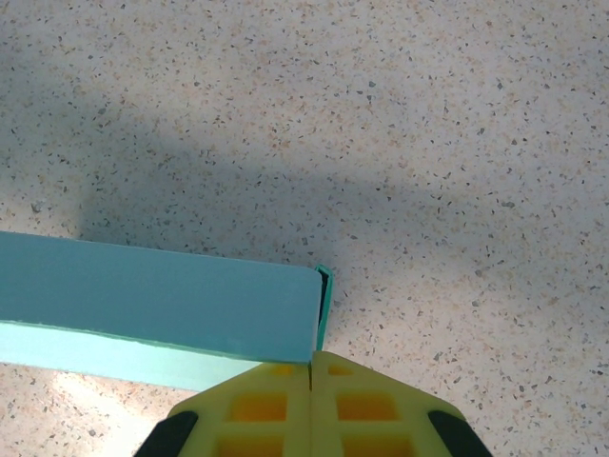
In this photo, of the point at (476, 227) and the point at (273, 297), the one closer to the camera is the point at (273, 297).
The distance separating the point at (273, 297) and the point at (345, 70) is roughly 18.0 cm.
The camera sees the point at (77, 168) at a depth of 23.1 cm.
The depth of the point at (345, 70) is 23.2 cm.
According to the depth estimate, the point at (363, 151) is 22.4 cm from the camera.
